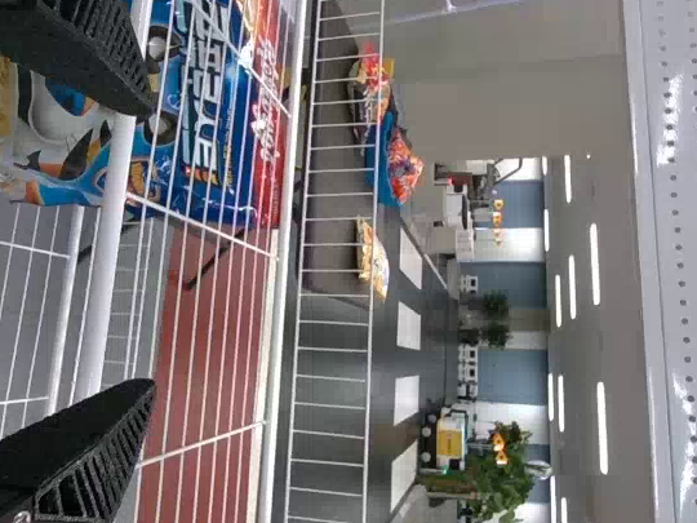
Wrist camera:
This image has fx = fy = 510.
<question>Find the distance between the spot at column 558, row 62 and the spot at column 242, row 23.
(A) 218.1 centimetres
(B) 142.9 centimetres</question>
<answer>B</answer>
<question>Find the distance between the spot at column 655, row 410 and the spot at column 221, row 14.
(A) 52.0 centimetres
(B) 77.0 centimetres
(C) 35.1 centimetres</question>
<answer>A</answer>
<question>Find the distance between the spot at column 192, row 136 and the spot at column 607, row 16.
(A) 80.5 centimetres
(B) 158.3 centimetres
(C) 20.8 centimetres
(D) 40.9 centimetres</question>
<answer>B</answer>
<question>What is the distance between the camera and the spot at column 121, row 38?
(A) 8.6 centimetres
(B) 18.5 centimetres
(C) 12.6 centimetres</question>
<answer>C</answer>
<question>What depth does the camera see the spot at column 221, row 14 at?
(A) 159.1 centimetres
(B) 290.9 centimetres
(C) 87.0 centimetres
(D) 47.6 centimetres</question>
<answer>D</answer>
